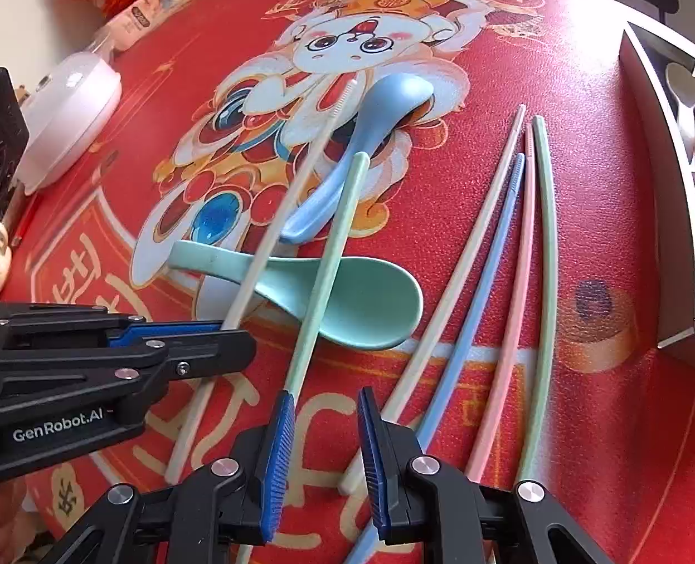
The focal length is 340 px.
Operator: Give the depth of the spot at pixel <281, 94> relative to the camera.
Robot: The camera is 231 millimeters from the spot at pixel <281, 94>.
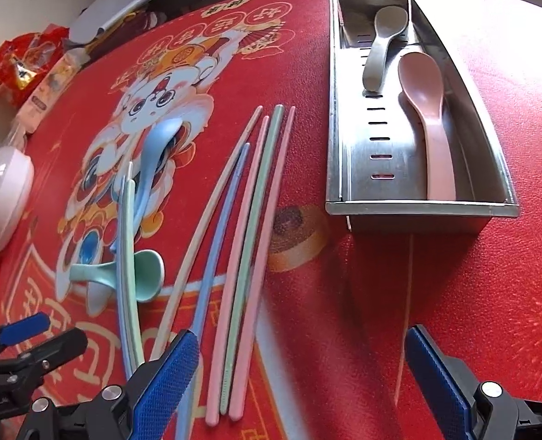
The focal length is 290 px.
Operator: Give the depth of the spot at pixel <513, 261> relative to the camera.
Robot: The camera is 122 millimeters from the spot at pixel <513, 261>.
